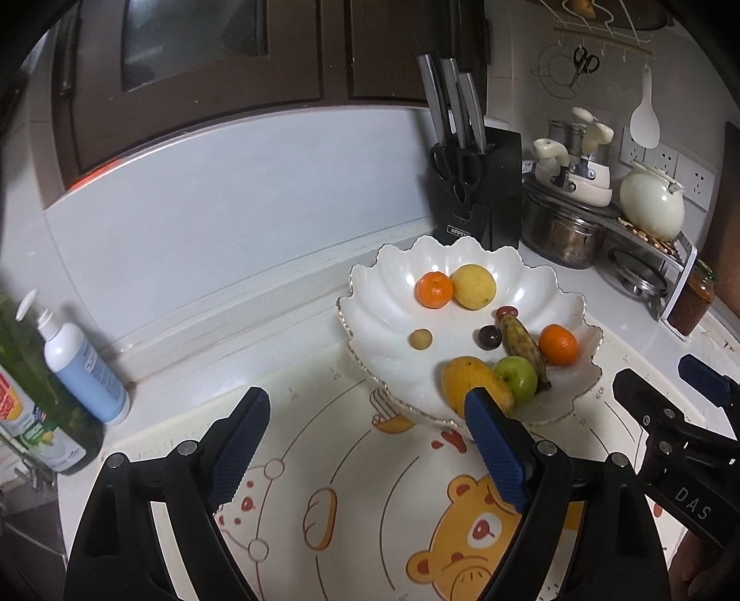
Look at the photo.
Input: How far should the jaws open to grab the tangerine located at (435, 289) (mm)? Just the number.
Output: 48
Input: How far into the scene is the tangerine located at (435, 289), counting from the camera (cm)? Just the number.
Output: 33.9
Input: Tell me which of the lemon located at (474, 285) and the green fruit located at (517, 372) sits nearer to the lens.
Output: green fruit
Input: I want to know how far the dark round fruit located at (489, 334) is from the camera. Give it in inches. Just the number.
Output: 11.7
